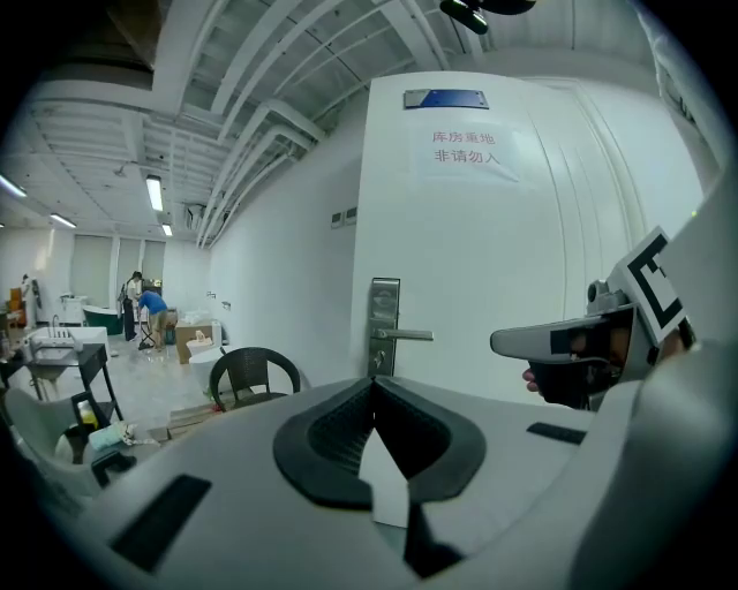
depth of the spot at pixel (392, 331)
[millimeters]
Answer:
Looks like 379 mm.
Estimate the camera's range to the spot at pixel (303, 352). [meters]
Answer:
Roughly 1.103 m.
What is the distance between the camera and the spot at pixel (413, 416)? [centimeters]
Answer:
About 7.1 cm from the camera.
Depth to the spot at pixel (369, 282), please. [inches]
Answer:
Maybe 17.9 in.
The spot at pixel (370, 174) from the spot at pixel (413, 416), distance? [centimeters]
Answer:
55.6 cm or so.
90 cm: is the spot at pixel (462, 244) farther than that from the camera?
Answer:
no
